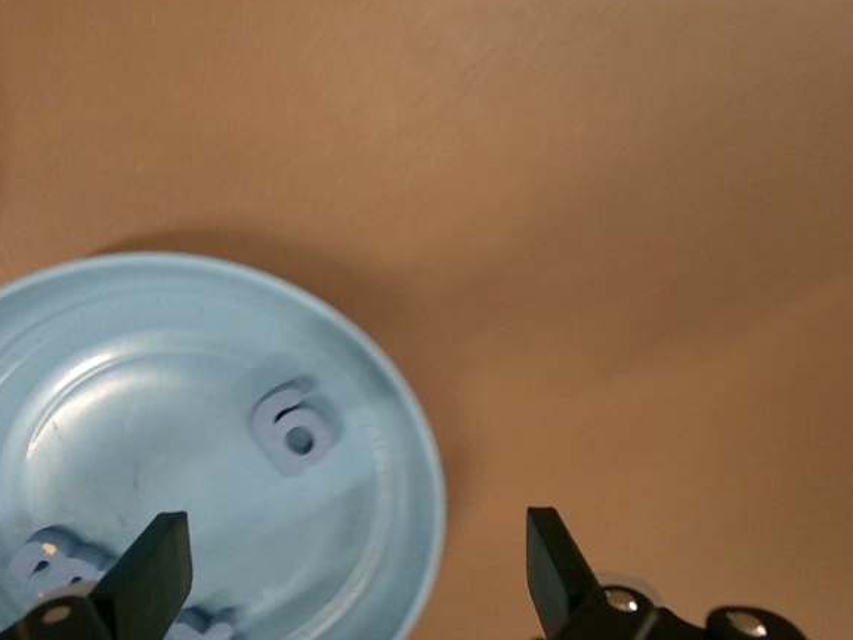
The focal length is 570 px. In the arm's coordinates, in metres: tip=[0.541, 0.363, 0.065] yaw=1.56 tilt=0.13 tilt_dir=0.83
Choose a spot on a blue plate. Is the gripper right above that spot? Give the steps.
Blue plate: at (416, 455)
Spot straight below the gripper: (352, 433)
Offset right in the image ≈ 0.023 m
Offset up in the image ≈ -0.005 m
Image right, in the arm's axes = (cos(yaw), sin(yaw)) = (cos(1.56), sin(1.56)) = (0.011, 1.000)
Image up, in the arm's axes = (-sin(yaw), cos(yaw)) = (-1.000, 0.011)
Move = offset right · image right + offset up · image up = 0.023 · (0.011, 1.000) + (-0.005) · (-1.000, 0.011) = (0.005, 0.023) m
Target = tip + move = (0.541, 0.363) + (0.005, 0.023) = (0.546, 0.386) m
Length of the move = √(0.005² + 0.023²) = 0.024 m
Lined up (within 0.02 m)? 0.024 ≥ 0.02, so no
